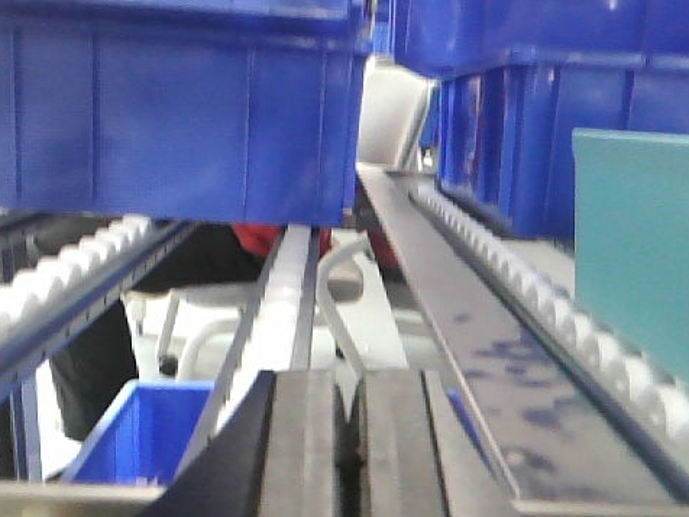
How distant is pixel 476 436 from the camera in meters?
0.270

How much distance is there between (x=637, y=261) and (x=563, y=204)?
27.3cm

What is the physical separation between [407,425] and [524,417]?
189mm

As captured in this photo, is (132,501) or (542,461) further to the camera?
(542,461)

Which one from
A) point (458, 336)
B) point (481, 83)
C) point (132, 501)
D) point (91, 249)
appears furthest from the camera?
point (481, 83)

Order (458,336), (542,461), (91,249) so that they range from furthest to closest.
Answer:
(91,249)
(458,336)
(542,461)

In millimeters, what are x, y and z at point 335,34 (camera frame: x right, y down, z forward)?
(-8, -193, 609)

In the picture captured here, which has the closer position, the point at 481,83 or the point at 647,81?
the point at 647,81

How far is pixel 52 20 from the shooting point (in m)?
0.590

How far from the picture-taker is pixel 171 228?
0.677m

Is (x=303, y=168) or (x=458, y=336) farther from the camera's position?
(x=303, y=168)

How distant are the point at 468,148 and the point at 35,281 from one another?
0.533m

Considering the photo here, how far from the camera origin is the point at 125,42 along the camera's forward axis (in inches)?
23.51

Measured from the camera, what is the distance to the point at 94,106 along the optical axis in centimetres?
61.5

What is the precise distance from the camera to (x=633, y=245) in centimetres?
37.9

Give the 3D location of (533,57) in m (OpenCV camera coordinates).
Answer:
(0.165, -0.177, 0.625)

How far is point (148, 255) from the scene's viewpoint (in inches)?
24.52

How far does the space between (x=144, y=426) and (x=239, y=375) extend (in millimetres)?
878

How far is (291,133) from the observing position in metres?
0.633

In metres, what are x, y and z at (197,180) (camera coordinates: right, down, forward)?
(-0.132, -0.070, 0.639)

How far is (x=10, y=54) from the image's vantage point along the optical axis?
0.595m

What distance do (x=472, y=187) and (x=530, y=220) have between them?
0.626 feet

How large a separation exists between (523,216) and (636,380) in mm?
324
